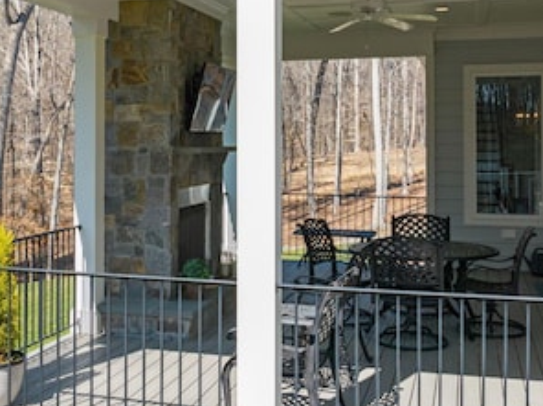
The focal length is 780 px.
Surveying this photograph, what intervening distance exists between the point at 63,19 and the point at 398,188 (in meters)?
12.7

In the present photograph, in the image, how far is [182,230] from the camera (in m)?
6.62

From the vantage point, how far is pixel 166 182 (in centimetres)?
623

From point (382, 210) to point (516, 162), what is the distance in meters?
7.67

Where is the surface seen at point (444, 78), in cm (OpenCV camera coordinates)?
(206, -150, 949)

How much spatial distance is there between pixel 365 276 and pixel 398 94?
906 inches

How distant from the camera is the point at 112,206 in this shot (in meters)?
6.32

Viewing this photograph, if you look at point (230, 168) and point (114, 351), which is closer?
point (114, 351)

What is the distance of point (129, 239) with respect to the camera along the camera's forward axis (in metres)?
6.35

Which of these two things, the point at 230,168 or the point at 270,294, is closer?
the point at 270,294

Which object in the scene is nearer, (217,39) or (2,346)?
(2,346)

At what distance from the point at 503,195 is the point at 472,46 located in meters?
1.78

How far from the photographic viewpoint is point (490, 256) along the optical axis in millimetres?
6576

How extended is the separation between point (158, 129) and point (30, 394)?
236cm

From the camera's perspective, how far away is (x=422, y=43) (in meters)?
9.35

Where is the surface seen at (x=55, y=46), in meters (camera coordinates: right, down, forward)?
(-5.17, -3.73, 18.13)

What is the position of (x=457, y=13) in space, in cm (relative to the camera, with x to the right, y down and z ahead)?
(194, -198, 826)

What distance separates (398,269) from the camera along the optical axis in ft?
18.6

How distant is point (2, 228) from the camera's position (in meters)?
4.61

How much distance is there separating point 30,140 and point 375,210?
8.39 metres

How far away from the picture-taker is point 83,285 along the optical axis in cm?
611

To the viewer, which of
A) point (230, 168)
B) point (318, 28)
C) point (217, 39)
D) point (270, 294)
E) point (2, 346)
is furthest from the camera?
point (230, 168)

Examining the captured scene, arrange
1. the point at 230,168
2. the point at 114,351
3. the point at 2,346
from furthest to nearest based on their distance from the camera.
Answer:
the point at 230,168, the point at 114,351, the point at 2,346
